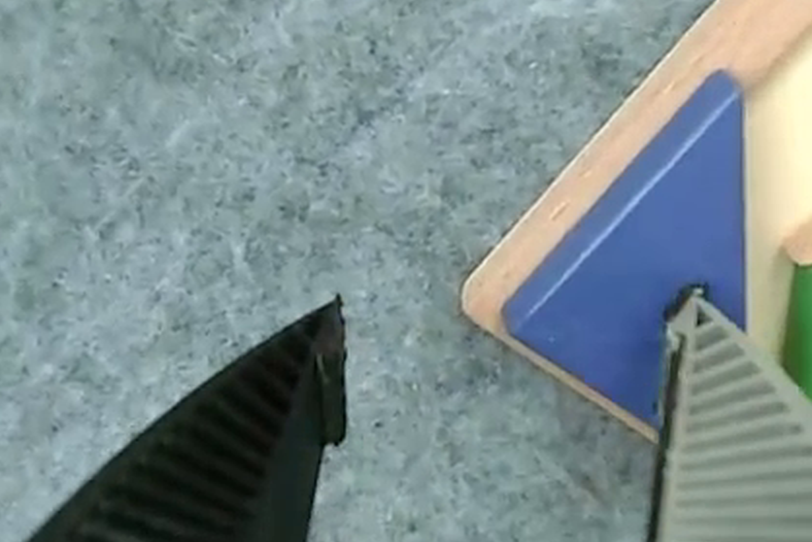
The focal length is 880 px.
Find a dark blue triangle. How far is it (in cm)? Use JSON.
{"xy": [649, 251], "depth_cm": 12.6}
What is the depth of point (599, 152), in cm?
12.8
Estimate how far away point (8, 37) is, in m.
0.131
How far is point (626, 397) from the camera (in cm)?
13.5
